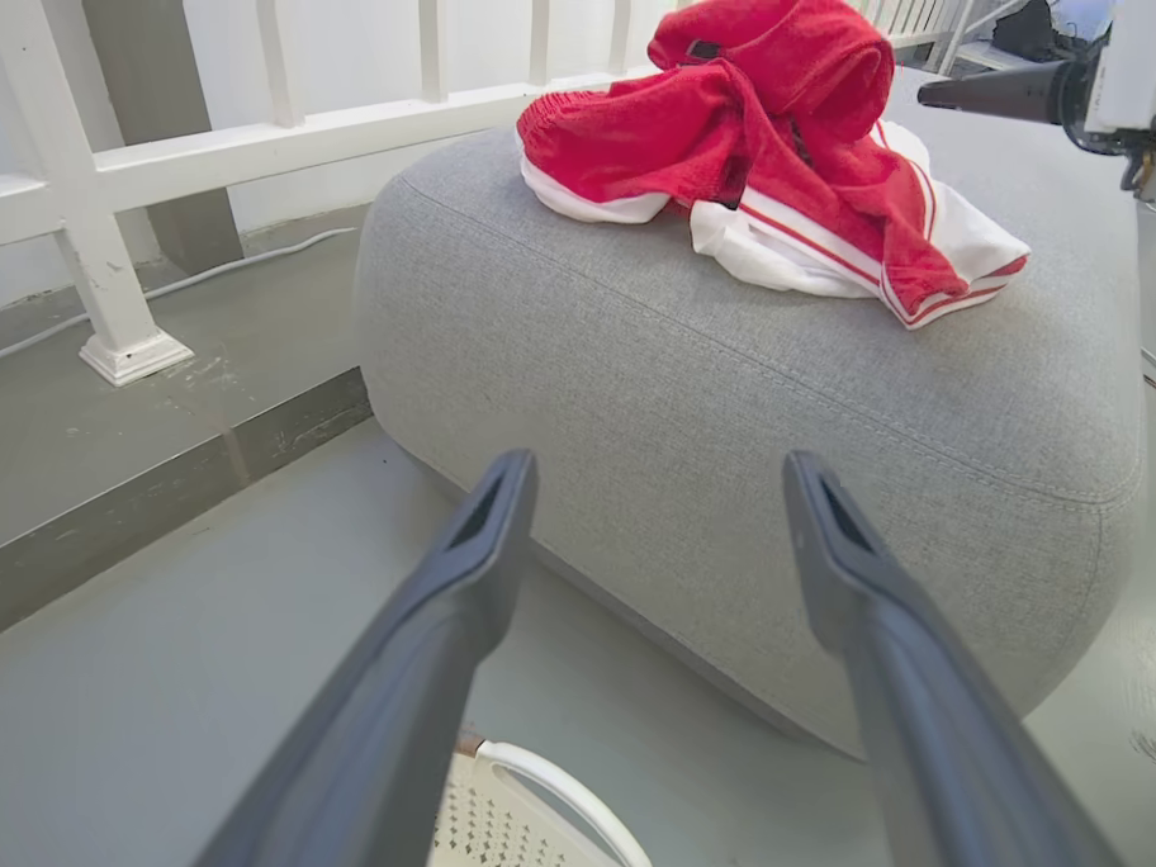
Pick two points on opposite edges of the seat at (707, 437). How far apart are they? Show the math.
Actual span ≈ 49.3 cm
Edge pixels: (443, 477), (1142, 373)
Span in the image = sqrt((1142 - 443)^2 + (477 - 373)^2) = 707 px
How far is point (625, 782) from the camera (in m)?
0.460
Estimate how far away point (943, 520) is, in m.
0.304
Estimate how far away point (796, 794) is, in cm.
47.5
